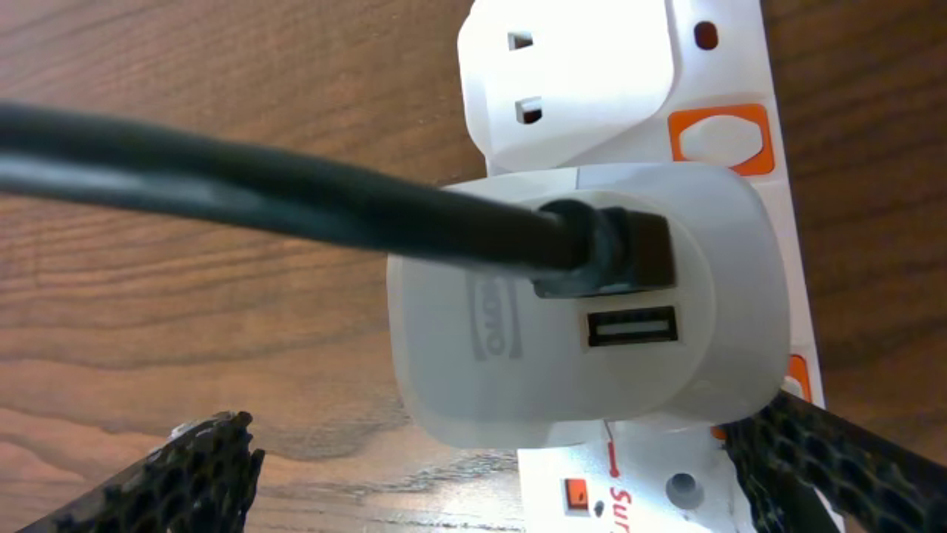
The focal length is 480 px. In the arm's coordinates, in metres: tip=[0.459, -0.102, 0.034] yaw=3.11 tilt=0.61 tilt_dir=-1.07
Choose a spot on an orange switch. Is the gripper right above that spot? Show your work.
Orange switch: at (577, 490)
Going straight down, the gripper lands at: (468, 440)
Gap right in the picture ≈ 0.018 m
Gap up in the picture ≈ -0.015 m
Picture right, in the arm's axes = (cos(yaw), sin(yaw)) = (cos(3.11), sin(3.11)) = (-1.000, 0.032)
Picture up, in the arm's axes = (-sin(yaw), cos(yaw)) = (-0.032, -1.000)
Move = gap right * picture right + gap up * picture up = 0.018 * (-1.000, 0.032) + (-0.015) * (-0.032, -1.000) = (-0.018, 0.016) m
New position = tip + move = (0.459, -0.102) + (-0.018, 0.016) = (0.441, -0.086) m
Distance to move = sqrt((-0.018)^2 + 0.016^2) = 0.024 m
Lined up (within 0.02 m)? 0.024 >= 0.02, so no
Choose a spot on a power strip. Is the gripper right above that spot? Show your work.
Power strip: at (637, 481)
Going straight down, the gripper lands at: (468, 440)
Gap right in the picture ≈ 0.031 m
Gap up in the picture ≈ -0.012 m
Picture right, in the arm's axes = (cos(yaw), sin(yaw)) = (cos(3.11), sin(3.11)) = (-1.000, 0.032)
Picture up, in the arm's axes = (-sin(yaw), cos(yaw)) = (-0.032, -1.000)
Move = gap right * picture right + gap up * picture up = 0.031 * (-1.000, 0.032) + (-0.012) * (-0.032, -1.000) = (-0.031, 0.013) m
New position = tip + move = (0.459, -0.102) + (-0.031, 0.013) = (0.428, -0.089) m
Distance to move = sqrt((-0.031)^2 + 0.013^2) = 0.034 m
Lined up (within 0.02 m)? 0.034 >= 0.02, so no
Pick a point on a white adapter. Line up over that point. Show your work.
White adapter: at (524, 367)
Going straight down, the gripper lands at: (468, 440)
Gap right in the picture ≈ 0.014 m
Gap up in the picture ≈ 0.016 m
Picture right, in the arm's axes = (cos(yaw), sin(yaw)) = (cos(3.11), sin(3.11)) = (-1.000, 0.032)
Picture up, in the arm's axes = (-sin(yaw), cos(yaw)) = (-0.032, -1.000)
Move = gap right * picture right + gap up * picture up = 0.014 * (-1.000, 0.032) + 0.016 * (-0.032, -1.000) = (-0.015, -0.016) m
New position = tip + move = (0.459, -0.102) + (-0.015, -0.016) = (0.444, -0.118) m
Distance to move = sqrt((-0.015)^2 + (-0.016)^2) = 0.022 m
Lined up already (within 0.02 m)? 0.022 >= 0.02, so no
